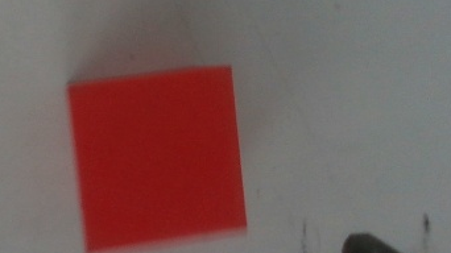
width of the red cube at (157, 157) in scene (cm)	5
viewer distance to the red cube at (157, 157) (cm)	18
